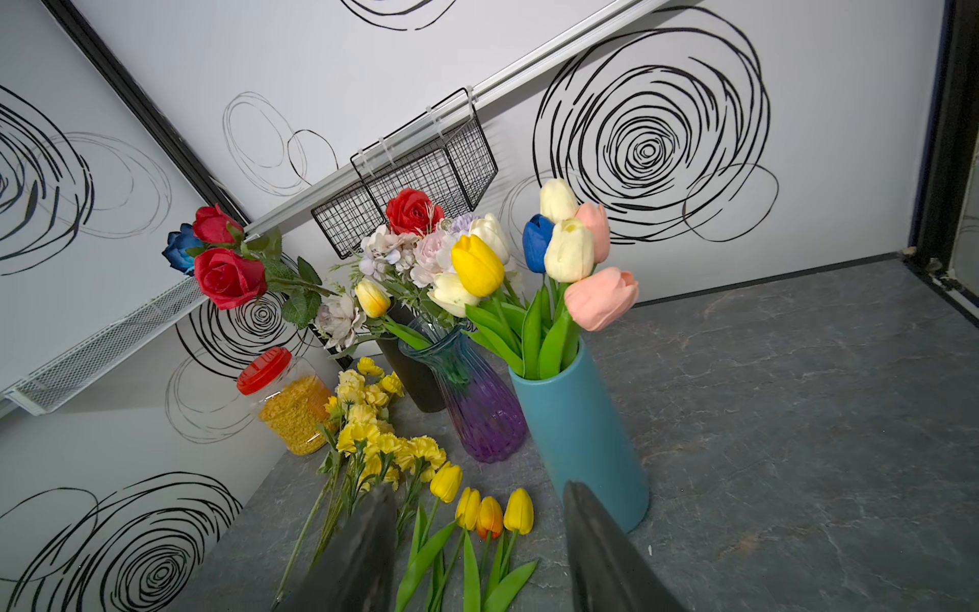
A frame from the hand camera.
> Wider than 1.3 cm? I mean the bloom located at [569, 258].
yes
> How far off is the leaf located at [518, 581] from the bloom located at [569, 258] (centimeters)?
33.5
> Estimate how far from the lens the vase located at [579, 436] is. (Unit: centimeters)
30.3
> Order the bloom located at [569, 258] and the leaf located at [518, 581] by distance to the camera: which is closest?
bloom
